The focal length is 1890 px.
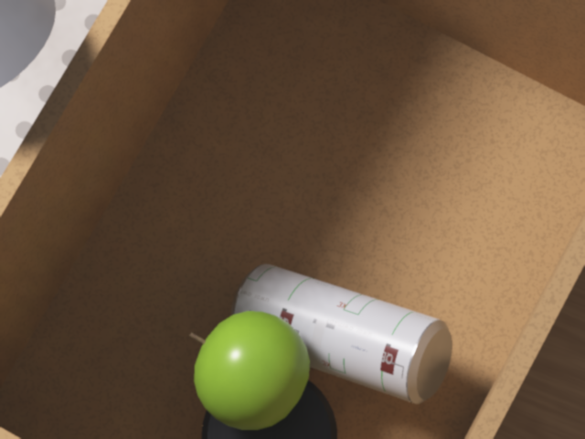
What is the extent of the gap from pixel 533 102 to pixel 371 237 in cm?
14.2

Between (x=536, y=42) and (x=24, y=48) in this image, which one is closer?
(x=24, y=48)

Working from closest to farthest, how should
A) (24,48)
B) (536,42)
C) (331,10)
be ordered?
(24,48) < (536,42) < (331,10)

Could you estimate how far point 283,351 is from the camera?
111.5cm

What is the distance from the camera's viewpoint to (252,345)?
1111 mm

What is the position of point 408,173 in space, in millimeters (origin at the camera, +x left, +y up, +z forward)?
(-76, 31, 1249)

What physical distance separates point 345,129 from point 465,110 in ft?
0.267

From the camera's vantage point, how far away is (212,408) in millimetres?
1125

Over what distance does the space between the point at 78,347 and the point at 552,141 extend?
0.341 m

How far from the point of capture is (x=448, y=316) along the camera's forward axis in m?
1.226

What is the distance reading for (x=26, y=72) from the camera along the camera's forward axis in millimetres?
1272

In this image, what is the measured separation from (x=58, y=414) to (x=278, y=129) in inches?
9.33

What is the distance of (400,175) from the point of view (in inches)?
49.15

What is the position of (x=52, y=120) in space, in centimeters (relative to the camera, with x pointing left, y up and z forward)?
(13.1, 5.4, 103.4)

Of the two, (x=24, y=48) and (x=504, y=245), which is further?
(x=504, y=245)

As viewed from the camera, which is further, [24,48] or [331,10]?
[331,10]

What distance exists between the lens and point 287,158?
1.252 metres

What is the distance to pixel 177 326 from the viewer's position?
1227 mm

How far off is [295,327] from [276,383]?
0.060m

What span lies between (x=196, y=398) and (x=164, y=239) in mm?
107

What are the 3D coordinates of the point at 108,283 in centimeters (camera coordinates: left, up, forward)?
(12.0, -4.2, 123.4)

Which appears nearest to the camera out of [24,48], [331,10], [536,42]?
[24,48]

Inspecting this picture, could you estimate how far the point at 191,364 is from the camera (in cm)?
122.1
